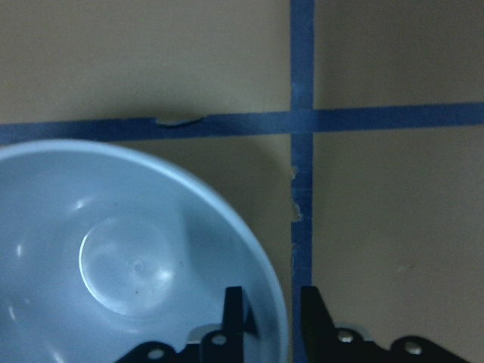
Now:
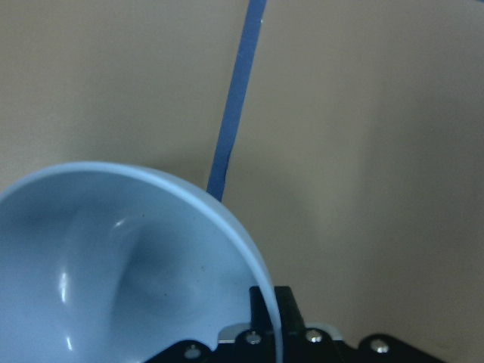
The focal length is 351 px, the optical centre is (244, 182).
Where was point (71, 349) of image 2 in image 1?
out of view
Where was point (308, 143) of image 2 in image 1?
out of view
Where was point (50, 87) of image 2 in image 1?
out of view
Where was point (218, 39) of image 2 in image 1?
out of view
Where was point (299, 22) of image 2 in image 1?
out of view
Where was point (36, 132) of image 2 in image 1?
out of view
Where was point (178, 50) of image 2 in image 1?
out of view
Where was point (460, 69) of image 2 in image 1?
out of view
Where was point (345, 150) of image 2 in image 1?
out of view
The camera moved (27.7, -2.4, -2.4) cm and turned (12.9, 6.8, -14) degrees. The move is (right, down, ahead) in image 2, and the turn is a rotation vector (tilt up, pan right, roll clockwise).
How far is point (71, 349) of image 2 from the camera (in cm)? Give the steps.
Same point in image 1: out of view, so can't triangulate
Estimated depth ≈ 16.6 cm
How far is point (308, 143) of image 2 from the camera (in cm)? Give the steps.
Same point in image 1: out of view, so can't triangulate
Estimated depth ≈ 21.0 cm
